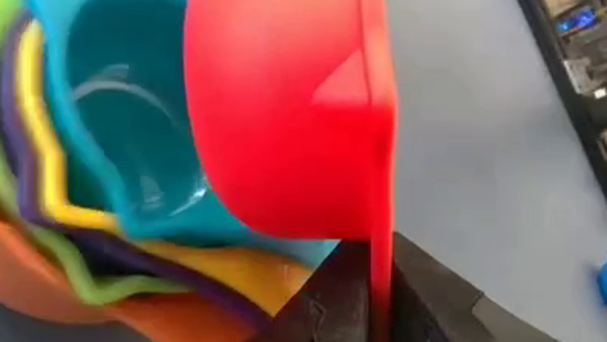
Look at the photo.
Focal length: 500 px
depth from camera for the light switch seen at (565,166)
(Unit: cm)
Not in this picture
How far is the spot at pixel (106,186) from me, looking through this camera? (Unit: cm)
9 cm
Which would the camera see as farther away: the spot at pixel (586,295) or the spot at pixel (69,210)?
The spot at pixel (586,295)
